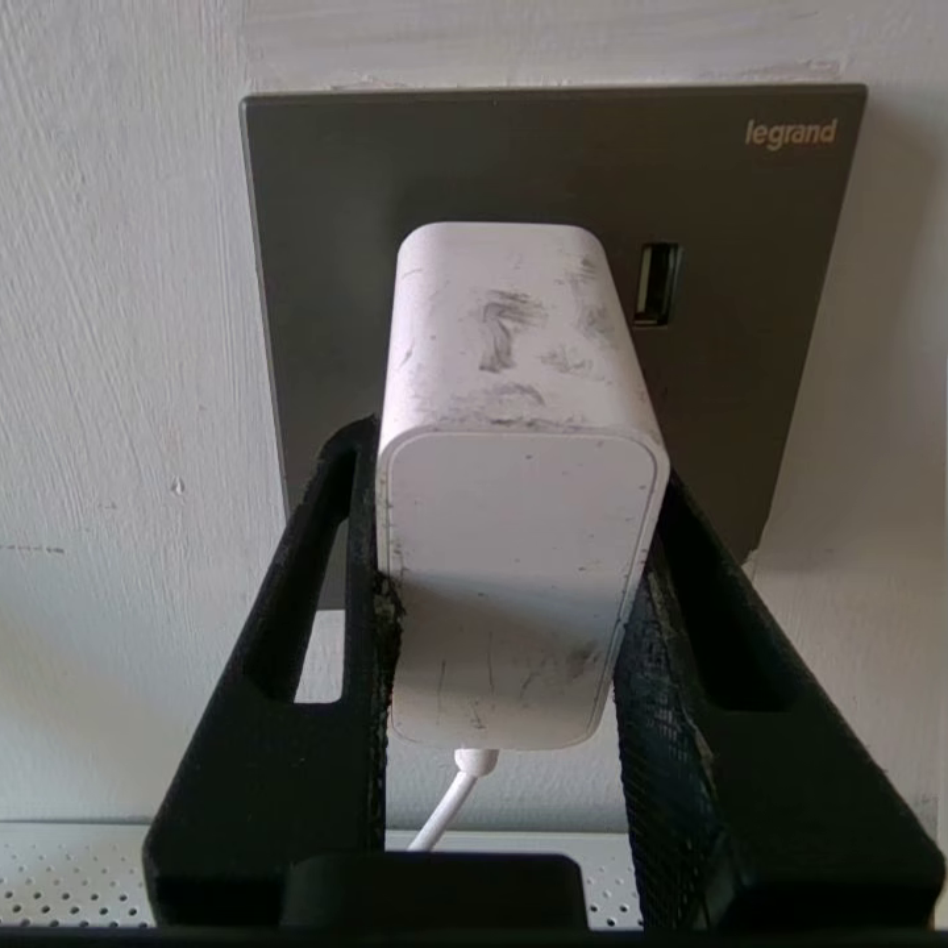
Input: In a list sorted by increasing x-coordinate, would an object exactly at the image centre come before or after the dark grey wall socket?
Output: before
Input: To hide the dark grey wall socket, which half of the photo should you cover, the right or left?
Output: right
Input: With y measured downward from the top of the image, whose center has the higher y number, the dark grey wall socket or the white adapter?
Output: the white adapter
